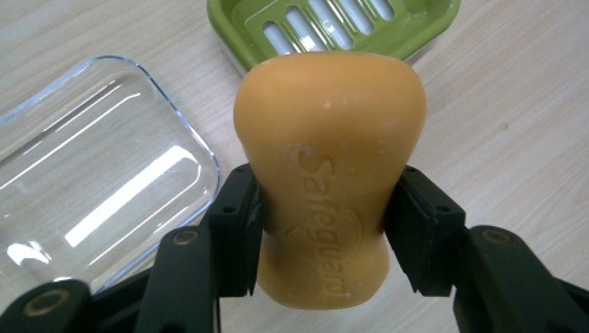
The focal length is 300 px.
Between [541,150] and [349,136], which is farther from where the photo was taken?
[541,150]

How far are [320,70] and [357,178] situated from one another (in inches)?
1.11

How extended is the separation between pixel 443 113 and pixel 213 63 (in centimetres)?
15.9

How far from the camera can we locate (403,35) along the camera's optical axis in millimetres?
185

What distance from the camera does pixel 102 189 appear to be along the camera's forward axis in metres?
0.180

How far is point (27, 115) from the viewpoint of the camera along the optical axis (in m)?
0.174

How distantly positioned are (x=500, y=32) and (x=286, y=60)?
0.714ft

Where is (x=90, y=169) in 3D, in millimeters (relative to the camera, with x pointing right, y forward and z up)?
(-122, 179, -2)

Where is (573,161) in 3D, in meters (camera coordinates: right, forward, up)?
(0.211, 0.226, 0.004)

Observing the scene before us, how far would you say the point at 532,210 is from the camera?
0.222m

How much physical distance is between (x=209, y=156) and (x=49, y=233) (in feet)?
0.338

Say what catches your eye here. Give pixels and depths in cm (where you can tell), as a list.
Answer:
- clear plastic lid [89, 167]
- dish [417, 32]: 17.2 cm

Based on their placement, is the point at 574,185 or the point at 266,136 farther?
the point at 574,185

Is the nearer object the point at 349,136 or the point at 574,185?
the point at 349,136

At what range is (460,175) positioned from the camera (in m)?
0.213

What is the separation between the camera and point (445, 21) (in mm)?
171

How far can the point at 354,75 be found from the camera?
0.231ft

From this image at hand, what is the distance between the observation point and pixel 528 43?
0.718 ft
